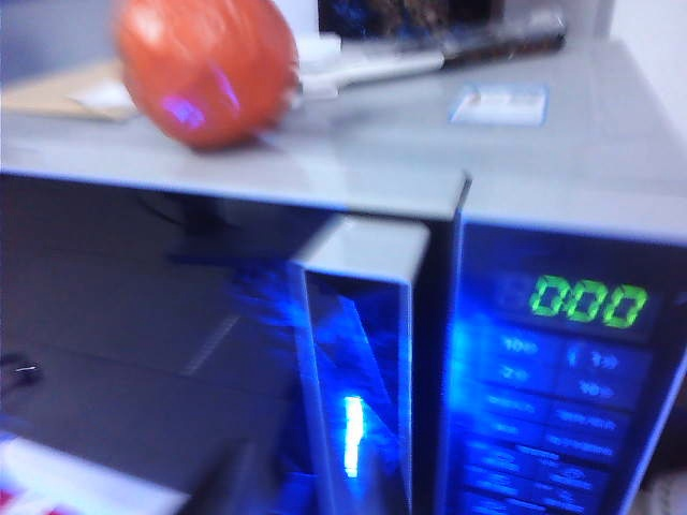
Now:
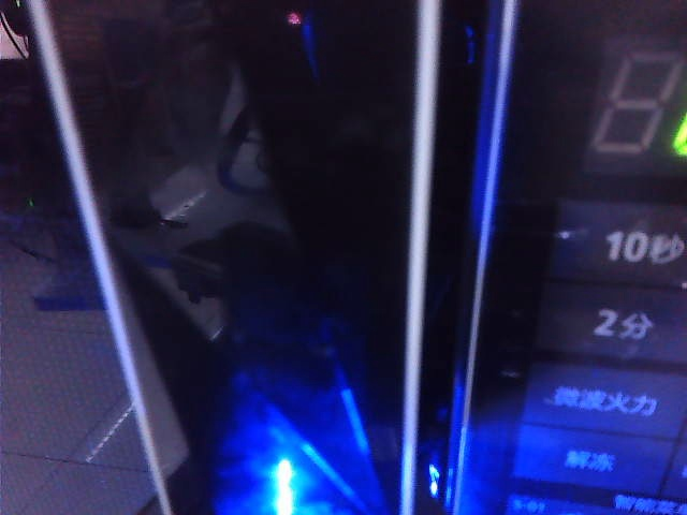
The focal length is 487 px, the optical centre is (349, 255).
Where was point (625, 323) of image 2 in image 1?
[516, 373]
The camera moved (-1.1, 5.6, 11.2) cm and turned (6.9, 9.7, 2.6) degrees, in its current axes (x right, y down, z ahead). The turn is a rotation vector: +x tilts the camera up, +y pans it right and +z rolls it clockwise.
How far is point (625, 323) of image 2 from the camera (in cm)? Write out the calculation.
In image 1: (516, 373)
Lens distortion: small
Corrected for the turn = (516, 373) rotated by (-6.9, -9.7, -2.6) degrees = (439, 425)
Parallax in x = 439 - 625 = -186 px
Pixels from centre = 439 - 349 = 90 px
Depth = (focal length * move right - pixels from centre * move ahead) / parallax = (487 * (-1.1) - 90 * 11.2) / (-186) = (-535.7 - 1008) / (-186) = -1543.7 / (-186) = 8.3 cm
